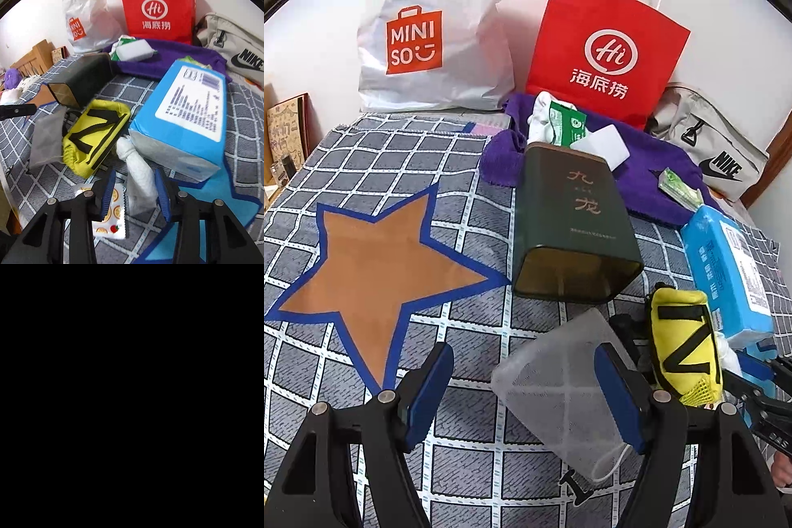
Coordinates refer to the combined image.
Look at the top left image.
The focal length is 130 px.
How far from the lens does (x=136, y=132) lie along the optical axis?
10.9 cm

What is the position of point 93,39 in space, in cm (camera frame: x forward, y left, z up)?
(35.3, 14.1, 34.2)

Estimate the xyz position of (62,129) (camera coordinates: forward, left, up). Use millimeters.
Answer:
(180, 113, 5)

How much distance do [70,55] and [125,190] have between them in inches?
36.61

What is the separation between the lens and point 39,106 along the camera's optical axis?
25.2 cm

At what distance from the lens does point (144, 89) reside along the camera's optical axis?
0.726ft

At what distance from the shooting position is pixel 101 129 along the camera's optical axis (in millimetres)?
147

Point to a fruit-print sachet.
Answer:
(110,219)

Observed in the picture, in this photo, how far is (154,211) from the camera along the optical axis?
0.357ft

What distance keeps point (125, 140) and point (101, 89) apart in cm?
15.5

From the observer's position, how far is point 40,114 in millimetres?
230

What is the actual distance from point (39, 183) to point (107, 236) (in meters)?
0.128

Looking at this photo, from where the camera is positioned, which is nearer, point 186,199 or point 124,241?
point 186,199

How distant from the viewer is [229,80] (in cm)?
16.9

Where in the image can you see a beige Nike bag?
(242,53)

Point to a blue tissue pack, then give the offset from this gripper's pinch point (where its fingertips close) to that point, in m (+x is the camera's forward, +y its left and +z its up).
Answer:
[185,120], offset (-0.024, -0.043, 0.054)

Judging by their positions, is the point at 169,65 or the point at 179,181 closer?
the point at 179,181

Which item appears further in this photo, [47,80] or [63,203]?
[47,80]

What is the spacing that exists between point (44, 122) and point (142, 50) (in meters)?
0.269

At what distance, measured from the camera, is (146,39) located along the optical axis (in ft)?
1.093
